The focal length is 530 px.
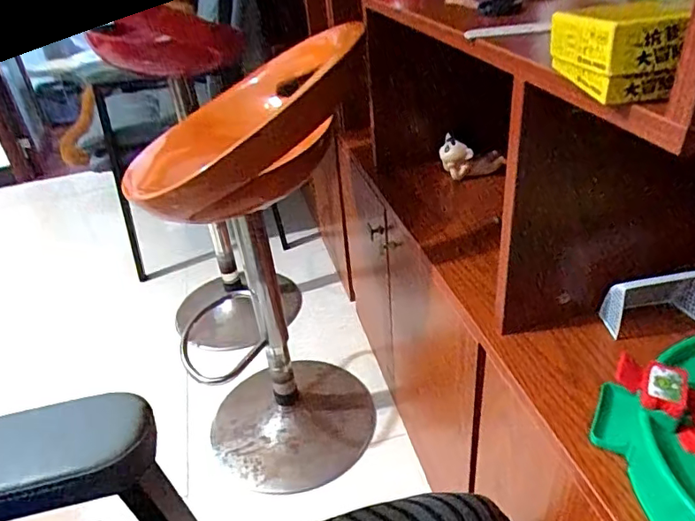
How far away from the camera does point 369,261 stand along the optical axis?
1.62 m

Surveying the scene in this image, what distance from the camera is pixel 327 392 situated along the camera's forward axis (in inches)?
50.76

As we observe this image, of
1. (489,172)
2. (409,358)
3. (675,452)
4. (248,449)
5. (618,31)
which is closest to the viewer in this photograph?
(618,31)

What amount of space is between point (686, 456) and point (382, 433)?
2.586ft

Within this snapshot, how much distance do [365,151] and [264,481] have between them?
73.0cm

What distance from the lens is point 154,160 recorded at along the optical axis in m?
1.00

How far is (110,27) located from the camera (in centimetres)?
122.0

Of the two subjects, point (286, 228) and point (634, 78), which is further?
point (286, 228)

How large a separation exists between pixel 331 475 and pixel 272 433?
0.16 metres

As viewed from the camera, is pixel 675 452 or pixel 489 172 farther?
pixel 489 172

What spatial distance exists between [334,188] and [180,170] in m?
0.64

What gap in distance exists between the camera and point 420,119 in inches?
37.36

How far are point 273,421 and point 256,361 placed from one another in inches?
13.23

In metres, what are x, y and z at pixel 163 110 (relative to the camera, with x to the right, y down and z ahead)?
(-0.631, -0.513, 1.814)

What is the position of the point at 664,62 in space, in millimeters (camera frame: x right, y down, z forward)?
(198, -124, 331)

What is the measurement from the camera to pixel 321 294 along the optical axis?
63.17 inches

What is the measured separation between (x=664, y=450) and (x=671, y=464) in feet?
0.04

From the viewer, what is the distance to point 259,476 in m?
1.11

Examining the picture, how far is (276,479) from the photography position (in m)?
1.11

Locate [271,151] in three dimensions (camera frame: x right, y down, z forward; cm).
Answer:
(-9.3, -13.3, 64.4)

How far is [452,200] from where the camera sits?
41.81 inches

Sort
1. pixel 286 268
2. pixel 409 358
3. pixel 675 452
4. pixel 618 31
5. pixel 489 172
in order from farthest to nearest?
pixel 286 268, pixel 409 358, pixel 489 172, pixel 675 452, pixel 618 31

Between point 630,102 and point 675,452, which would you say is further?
point 675,452
